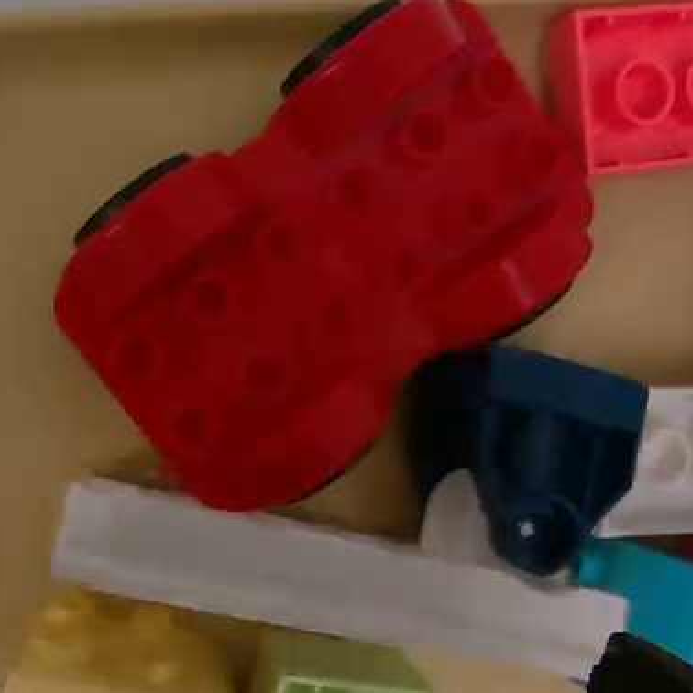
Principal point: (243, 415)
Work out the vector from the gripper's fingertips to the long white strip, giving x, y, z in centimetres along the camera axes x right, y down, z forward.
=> 1.5, -0.4, 3.5
